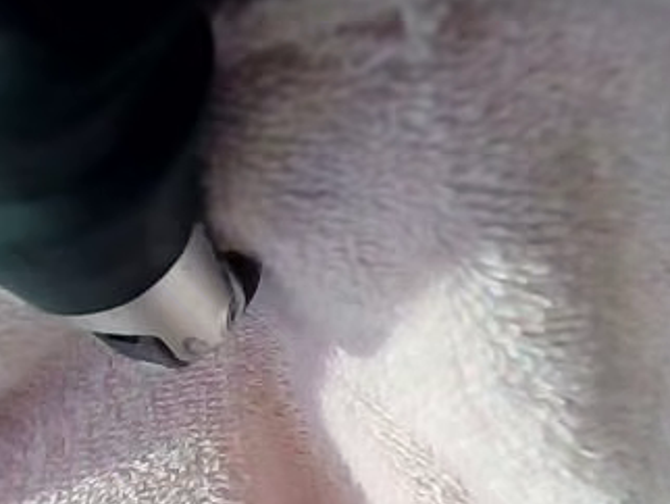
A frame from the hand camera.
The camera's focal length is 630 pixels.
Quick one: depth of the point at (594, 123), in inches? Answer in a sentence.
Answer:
The point at (594, 123) appears at a camera distance of 3.2 in.
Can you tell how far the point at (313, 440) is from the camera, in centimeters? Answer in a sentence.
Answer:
In camera coordinates, the point at (313, 440) has a depth of 10.5 cm.
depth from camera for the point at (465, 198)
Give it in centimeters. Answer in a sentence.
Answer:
The camera is separated from the point at (465, 198) by 7.7 cm.
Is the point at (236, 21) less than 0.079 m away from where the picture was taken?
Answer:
Yep.
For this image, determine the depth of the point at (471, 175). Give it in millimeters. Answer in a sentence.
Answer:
In camera coordinates, the point at (471, 175) has a depth of 76 mm.
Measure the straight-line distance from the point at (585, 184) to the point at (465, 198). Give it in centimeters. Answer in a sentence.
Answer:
Measured in 3D, the distance from the point at (585, 184) to the point at (465, 198) is 1.7 cm.
